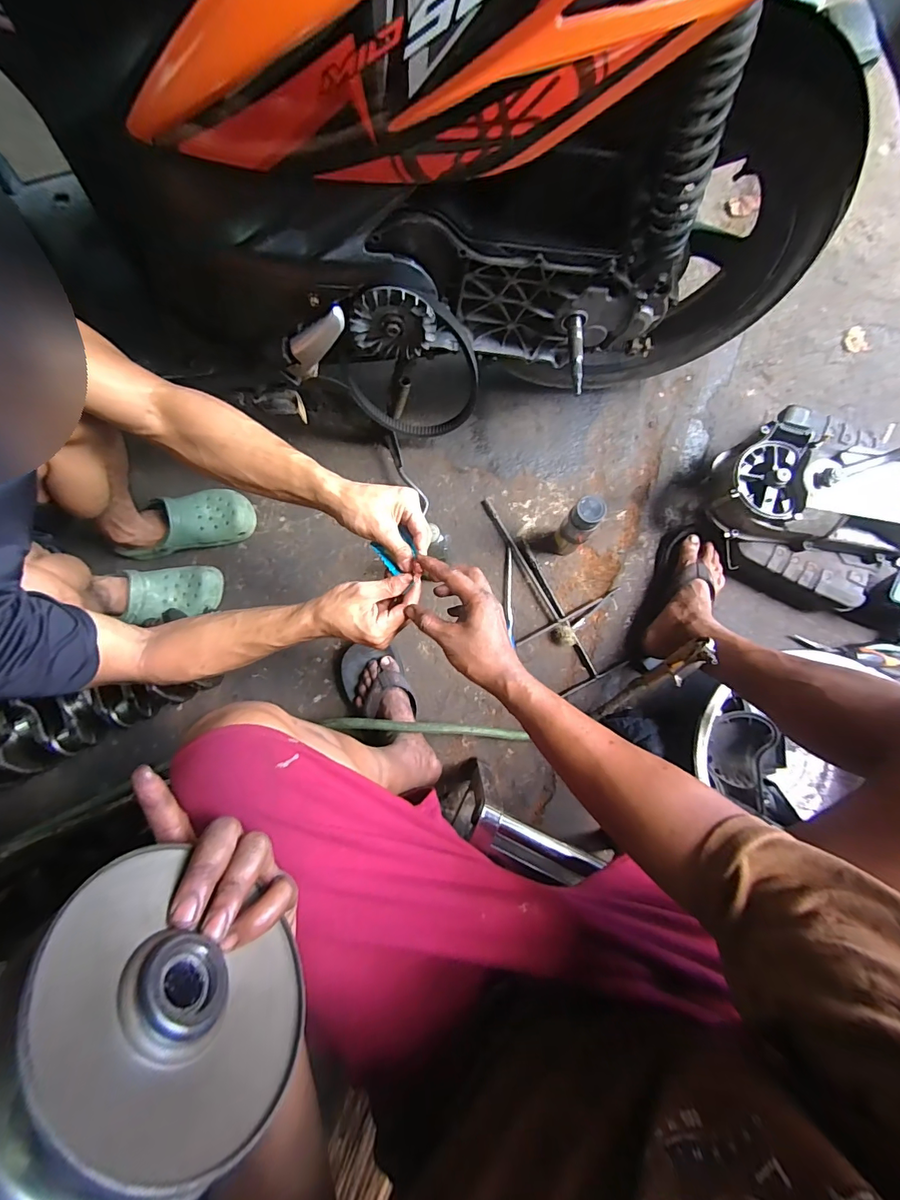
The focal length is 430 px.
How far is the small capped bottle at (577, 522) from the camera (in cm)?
75.4
